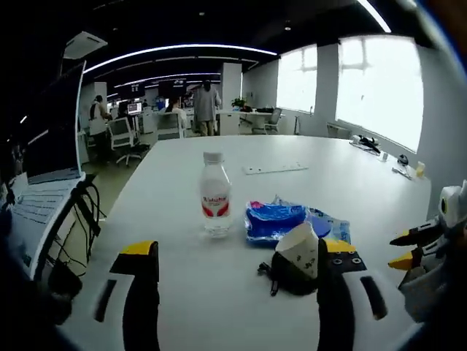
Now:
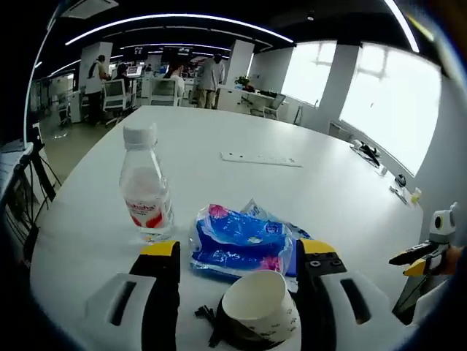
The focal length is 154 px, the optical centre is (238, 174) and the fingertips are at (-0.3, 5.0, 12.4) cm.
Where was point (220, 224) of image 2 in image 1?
[260, 211]
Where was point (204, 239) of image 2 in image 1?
[253, 220]
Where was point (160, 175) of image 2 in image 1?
[227, 177]
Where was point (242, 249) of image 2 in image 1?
[278, 223]
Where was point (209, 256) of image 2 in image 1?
[258, 231]
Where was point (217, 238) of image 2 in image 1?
[261, 218]
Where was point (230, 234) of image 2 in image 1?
[268, 214]
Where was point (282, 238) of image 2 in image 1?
[302, 210]
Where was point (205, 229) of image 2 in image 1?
[252, 213]
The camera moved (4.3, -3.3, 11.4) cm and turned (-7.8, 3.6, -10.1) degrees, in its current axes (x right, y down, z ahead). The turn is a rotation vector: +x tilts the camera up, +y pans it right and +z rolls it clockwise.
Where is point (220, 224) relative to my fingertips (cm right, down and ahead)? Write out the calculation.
In image 1: (260, 211)
Lens distortion: small
With the camera's turn undone = (260, 211) rotated by (7.8, -3.6, 10.1) degrees = (245, 192)
Parallax in y = 192 - 224 = -32 px
Pixels from centre = 192 - 174 = 18 px
Depth = (focal length * move down - pixels from centre * move ahead) / parallax = (154 * (-3.3) - 18 * 11.4) / (-32) = (-508.2 - 205.2) / (-32) = -713.4 / (-32) = 22.3 cm
Right of the camera: about -2.8 cm
Down from the camera: about 7.6 cm
From the fingertips = (right, down, depth) - fingertips = (-2.8, 7.6, 22.3) - (-0.3, 5.0, 12.4) = (-2.5, 2.6, 9.9) cm
Is that point where the fingertips would close? no
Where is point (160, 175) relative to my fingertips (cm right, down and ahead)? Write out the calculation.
In image 1: (227, 177)
Lens distortion: too large to triangulate
Estimated depth: about 13.5 cm
Right of the camera: about -7.4 cm
Down from the camera: about 0.1 cm
From the fingertips = (right, down, depth) - fingertips = (-7.4, 0.1, 13.5) - (-0.3, 5.0, 12.4) = (-7.1, -4.9, 1.1) cm
Is that point where the fingertips would close? no
